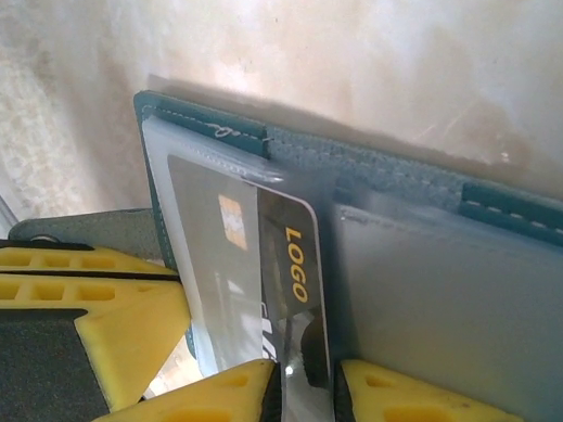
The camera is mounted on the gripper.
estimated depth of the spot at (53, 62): 18.7 centimetres
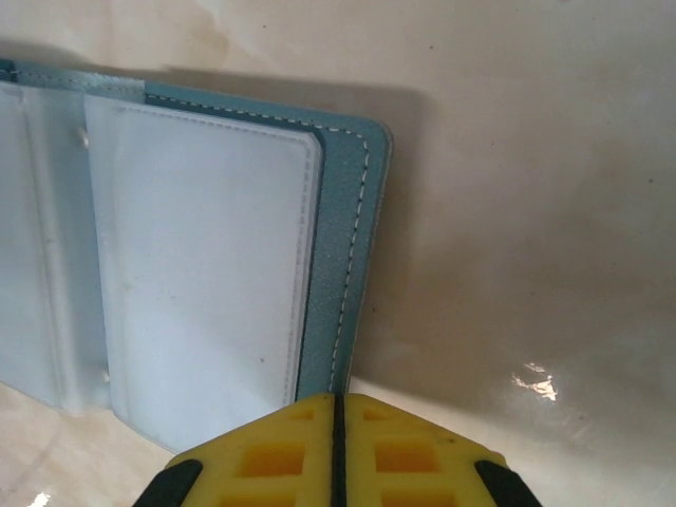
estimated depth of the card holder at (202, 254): 9.8 centimetres
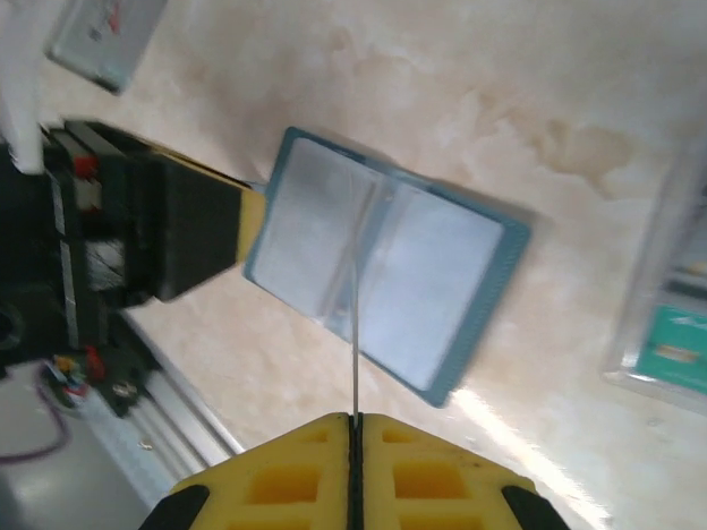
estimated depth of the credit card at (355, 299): 25.1 centimetres
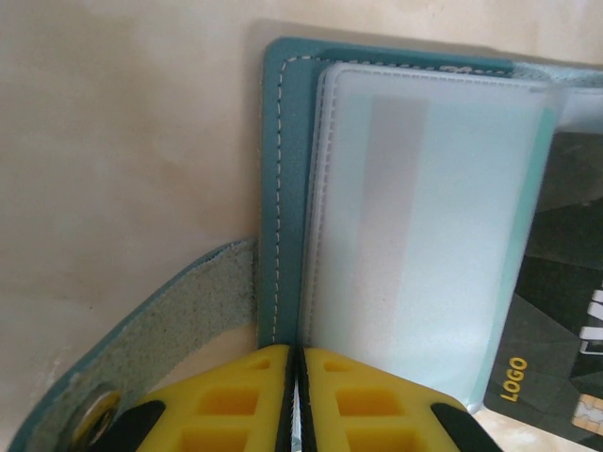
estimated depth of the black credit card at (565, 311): 10.1 centimetres
